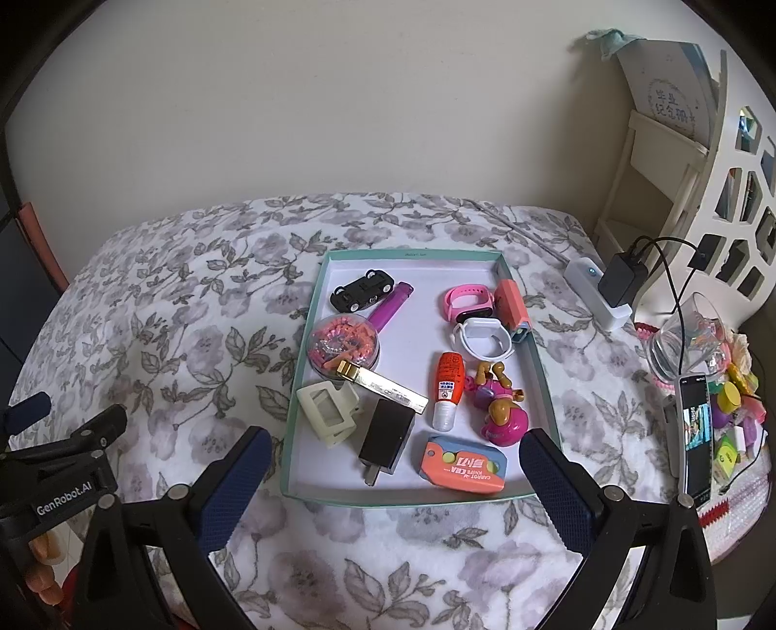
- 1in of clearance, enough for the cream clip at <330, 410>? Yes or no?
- no
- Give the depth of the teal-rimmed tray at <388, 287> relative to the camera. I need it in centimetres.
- That's 33.6cm.
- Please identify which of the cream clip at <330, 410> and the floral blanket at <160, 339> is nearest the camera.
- The cream clip is closest.
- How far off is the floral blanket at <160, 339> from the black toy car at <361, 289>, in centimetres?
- Somewhere around 29.9cm.
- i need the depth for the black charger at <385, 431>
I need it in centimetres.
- That's 22.1cm.
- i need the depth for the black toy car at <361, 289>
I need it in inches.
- Close to 13.2in.
